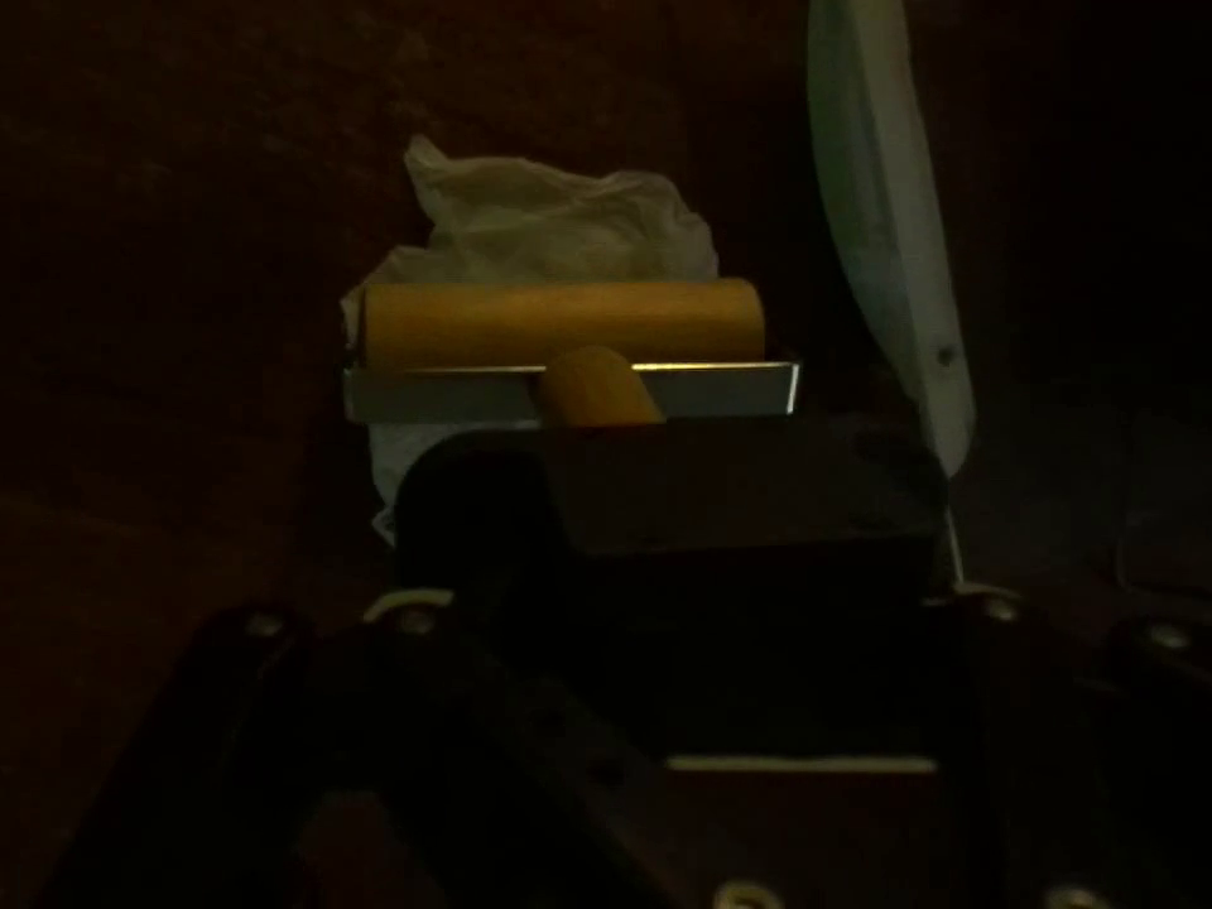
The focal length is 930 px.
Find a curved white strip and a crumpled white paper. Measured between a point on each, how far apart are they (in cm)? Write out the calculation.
Curved white strip: pixel (884, 227), depth ≈ 27.9 cm
Crumpled white paper: pixel (567, 227), depth ≈ 27.6 cm
Offset in the image plane ≈ 9.5 cm
Depth offset = 27.9 - 27.6 = 0.3 cm
Distance = sqrt(offset in the image plane^2 + depth offset^2) = sqrt(9.5^2 + 0.3^2) = 9.5 cm
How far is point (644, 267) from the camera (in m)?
0.277
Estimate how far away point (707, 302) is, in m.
0.232
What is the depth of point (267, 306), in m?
0.282
